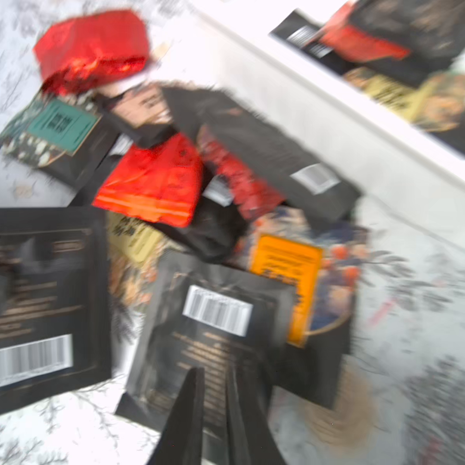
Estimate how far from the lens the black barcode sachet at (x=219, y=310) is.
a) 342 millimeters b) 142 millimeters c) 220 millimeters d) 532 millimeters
b
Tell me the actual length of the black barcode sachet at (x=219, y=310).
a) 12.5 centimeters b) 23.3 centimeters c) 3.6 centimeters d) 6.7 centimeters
c
